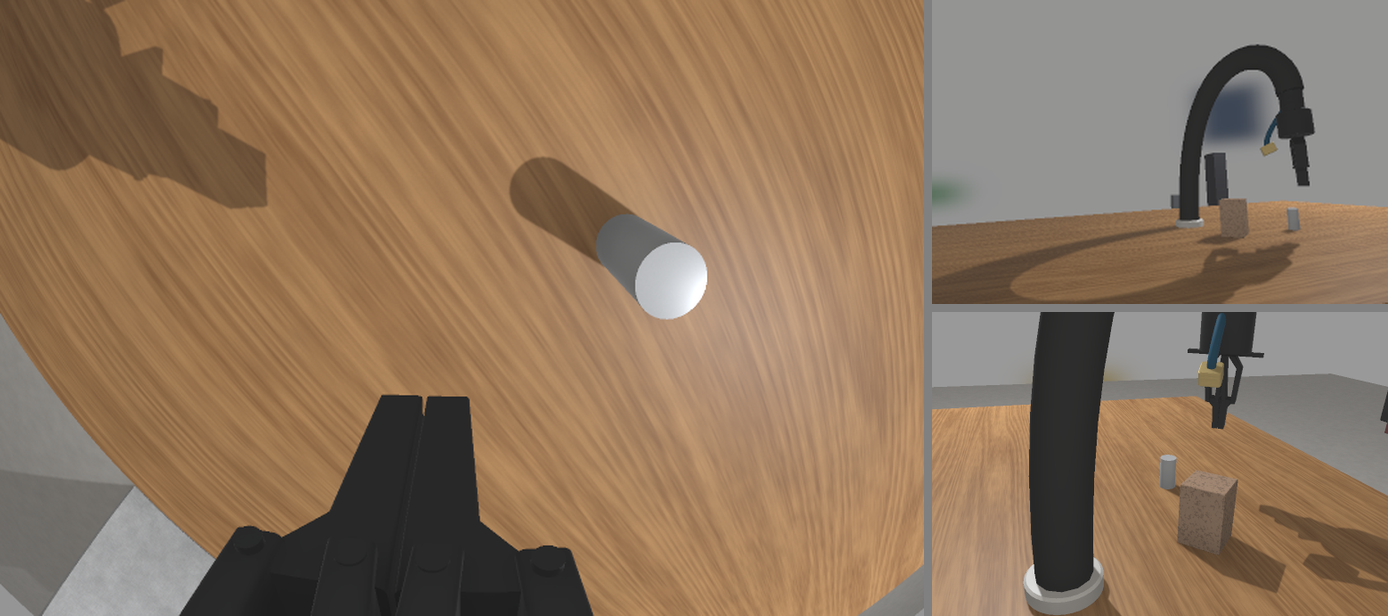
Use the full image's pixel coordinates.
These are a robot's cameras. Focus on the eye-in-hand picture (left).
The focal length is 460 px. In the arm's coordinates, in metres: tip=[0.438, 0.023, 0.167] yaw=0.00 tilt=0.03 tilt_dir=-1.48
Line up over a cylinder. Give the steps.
Cylinder: pixel (652, 266)
Where the gripper would land: (450, 281)
Offset right in the image ≈ 0.073 m
Offset up in the image ≈ 0.026 m
Image right, in the arm's axes = (cos(yaw), sin(yaw)) = (cos(0.00), sin(0.00)) = (1.000, 0.000)
Image up, in the arm's axes = (-sin(yaw), cos(yaw)) = (0.000, 1.000)
Move = offset right · image right + offset up · image up = 0.073 · (1.000, 0.000) + 0.026 · (0.000, 1.000) = (0.073, 0.026) m
Target = tip + move = (0.438, 0.023) + (0.073, 0.026) = (0.511, 0.049) m
Length of the move = √(0.073² + 0.026²) = 0.077 m
Lined up before the move (within 0.02 m)? 0.077 ≥ 0.02, so no
